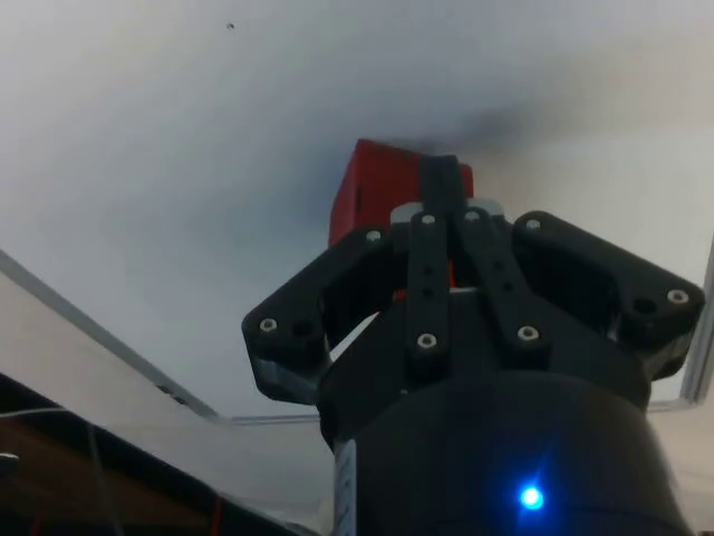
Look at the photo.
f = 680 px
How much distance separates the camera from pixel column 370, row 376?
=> 14.2 centimetres
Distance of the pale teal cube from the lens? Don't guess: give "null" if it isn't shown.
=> null
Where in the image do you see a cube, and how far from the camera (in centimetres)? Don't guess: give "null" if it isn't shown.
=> column 374, row 193, 27.2 centimetres
